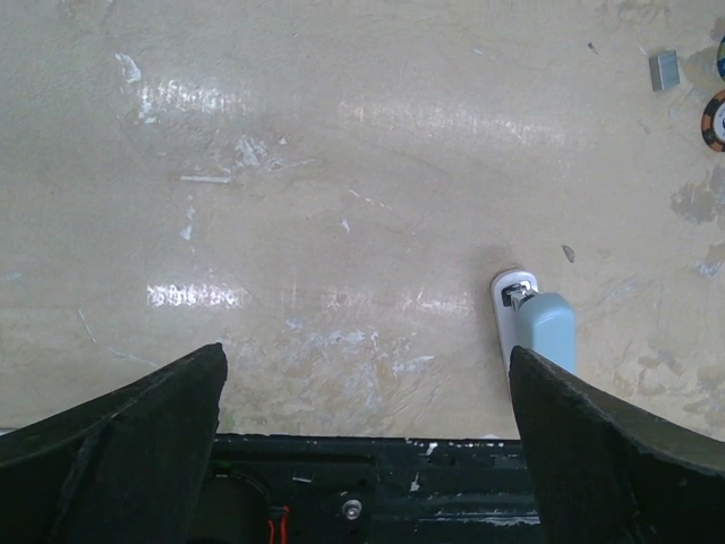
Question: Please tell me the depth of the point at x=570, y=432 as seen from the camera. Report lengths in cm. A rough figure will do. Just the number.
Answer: 10

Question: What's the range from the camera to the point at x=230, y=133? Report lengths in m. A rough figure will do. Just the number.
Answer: 0.27

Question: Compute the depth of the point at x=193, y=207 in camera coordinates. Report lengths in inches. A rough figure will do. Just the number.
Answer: 11

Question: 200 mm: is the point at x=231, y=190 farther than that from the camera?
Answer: yes

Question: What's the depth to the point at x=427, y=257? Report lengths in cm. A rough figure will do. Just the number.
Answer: 30

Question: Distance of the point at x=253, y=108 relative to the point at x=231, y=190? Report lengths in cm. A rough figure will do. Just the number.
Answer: 5

